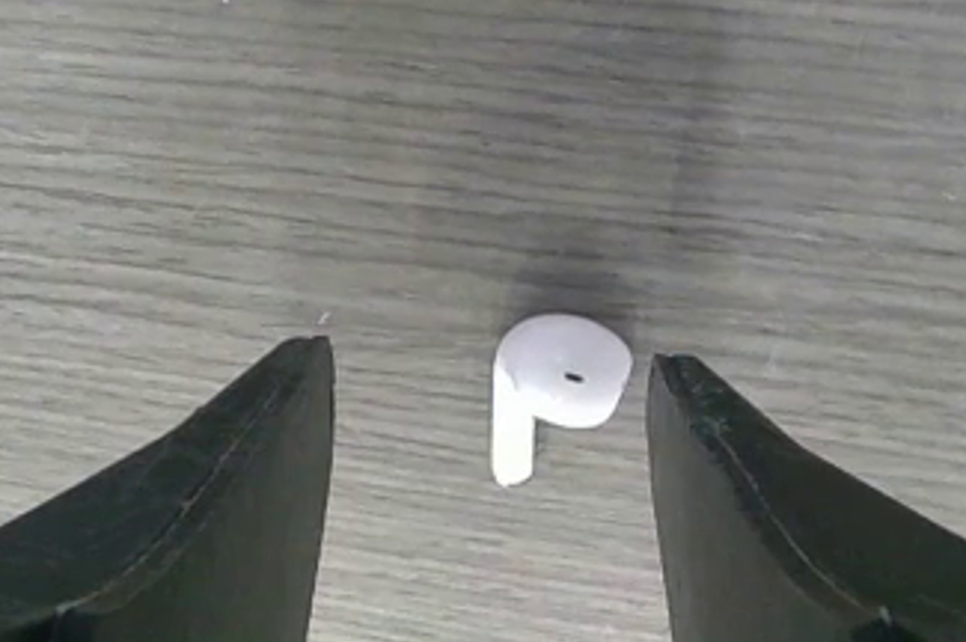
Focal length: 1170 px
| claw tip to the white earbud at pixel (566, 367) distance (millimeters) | 13 |
